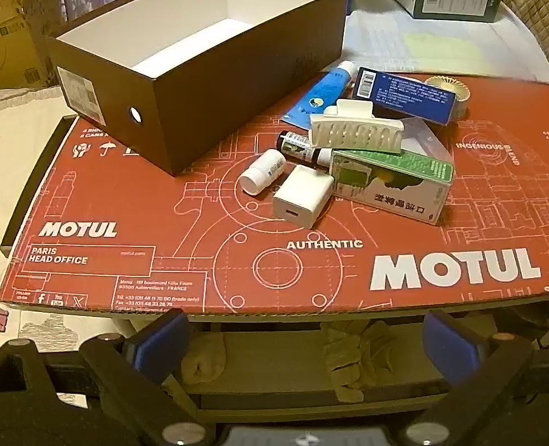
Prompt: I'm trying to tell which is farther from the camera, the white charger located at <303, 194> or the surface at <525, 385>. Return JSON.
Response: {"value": "white charger located at <303, 194>"}

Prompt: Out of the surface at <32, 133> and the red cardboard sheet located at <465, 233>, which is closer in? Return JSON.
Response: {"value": "red cardboard sheet located at <465, 233>"}

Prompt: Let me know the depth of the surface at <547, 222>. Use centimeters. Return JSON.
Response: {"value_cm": 38.3}

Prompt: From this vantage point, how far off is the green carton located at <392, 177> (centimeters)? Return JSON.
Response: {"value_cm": 36.4}

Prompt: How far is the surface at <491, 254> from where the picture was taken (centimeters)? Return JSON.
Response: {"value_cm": 36.1}

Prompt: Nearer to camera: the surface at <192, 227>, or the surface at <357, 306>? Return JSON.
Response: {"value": "surface at <357, 306>"}

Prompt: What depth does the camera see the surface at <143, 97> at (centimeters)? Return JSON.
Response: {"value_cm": 36.8}

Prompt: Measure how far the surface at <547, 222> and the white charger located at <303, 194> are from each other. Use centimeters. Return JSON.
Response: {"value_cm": 27.1}

